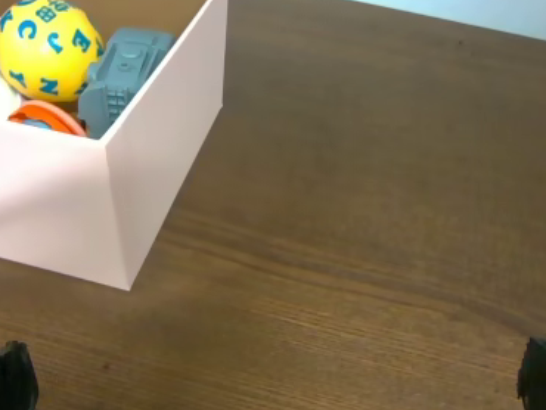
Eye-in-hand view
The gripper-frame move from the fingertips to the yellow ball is 5.1 inches left, 1.4 inches up and 8.8 inches forward.
